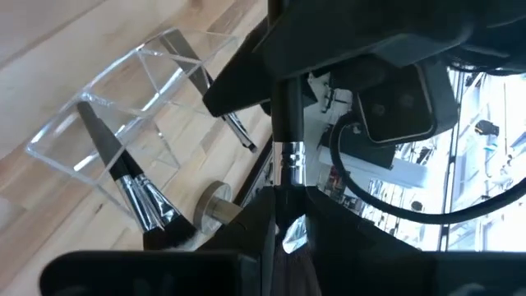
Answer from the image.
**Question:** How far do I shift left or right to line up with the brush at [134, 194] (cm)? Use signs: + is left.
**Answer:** 10.7

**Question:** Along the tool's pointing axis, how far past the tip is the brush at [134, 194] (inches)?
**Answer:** 3.1

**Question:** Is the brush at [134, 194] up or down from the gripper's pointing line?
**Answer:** down

